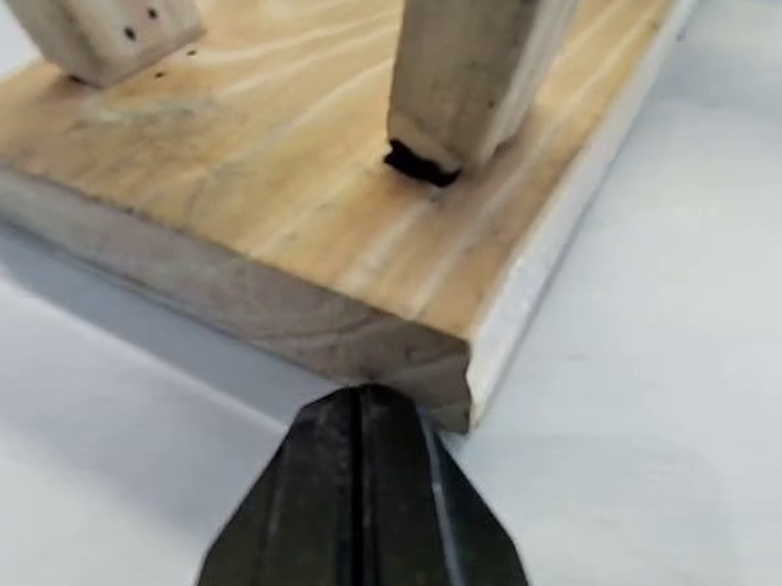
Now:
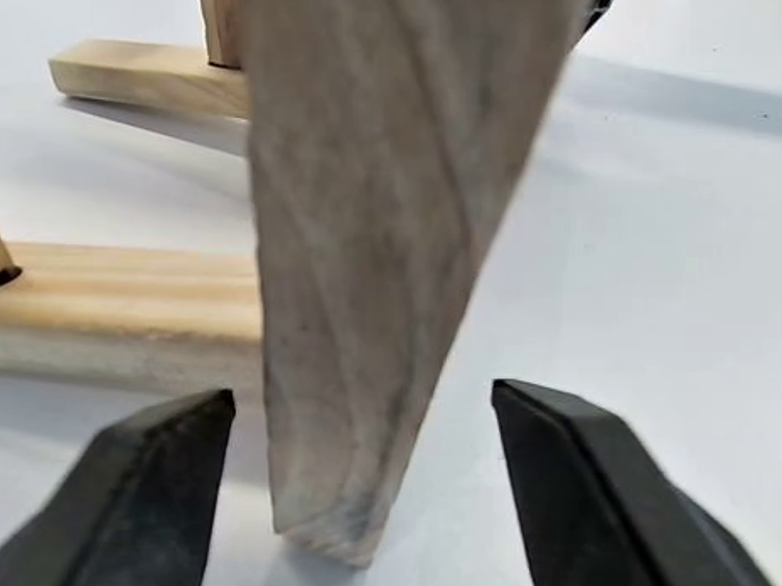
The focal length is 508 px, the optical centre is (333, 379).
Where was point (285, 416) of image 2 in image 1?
moved
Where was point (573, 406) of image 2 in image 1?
on the gripper
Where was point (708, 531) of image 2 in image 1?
on the gripper
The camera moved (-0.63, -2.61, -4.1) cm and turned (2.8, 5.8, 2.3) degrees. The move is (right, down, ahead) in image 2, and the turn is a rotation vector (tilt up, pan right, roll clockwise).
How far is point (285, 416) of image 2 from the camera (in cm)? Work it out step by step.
Same point in image 1: it moved, so can't triangulate
Estimated depth ≈ 9.4 cm
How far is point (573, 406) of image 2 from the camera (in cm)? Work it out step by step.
Same point in image 1: it moves with the camera, so can't triangulate
Estimated depth ≈ 7.6 cm
